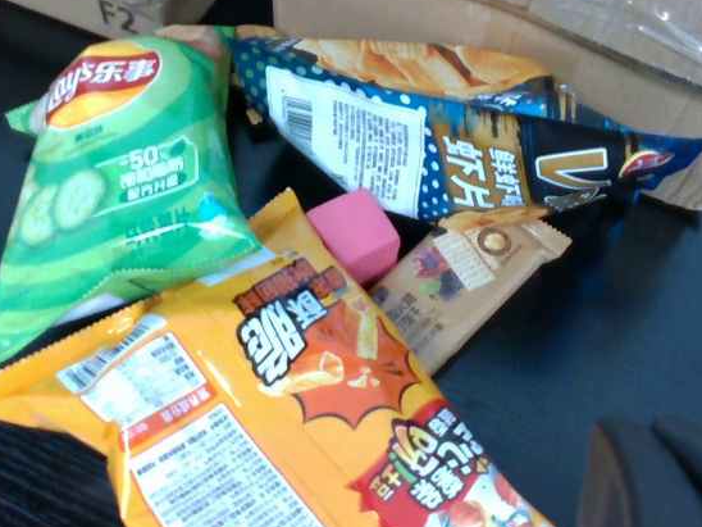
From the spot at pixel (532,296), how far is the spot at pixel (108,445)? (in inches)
Around 9.2 in.

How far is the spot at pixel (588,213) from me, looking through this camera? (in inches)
Approximately 17.8 in.

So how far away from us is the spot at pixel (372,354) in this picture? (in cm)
33.0 cm, roughly.

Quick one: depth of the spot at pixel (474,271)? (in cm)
It's about 41.1 cm away.

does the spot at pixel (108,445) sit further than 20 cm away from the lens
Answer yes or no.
Yes

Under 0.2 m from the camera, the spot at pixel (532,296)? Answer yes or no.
No

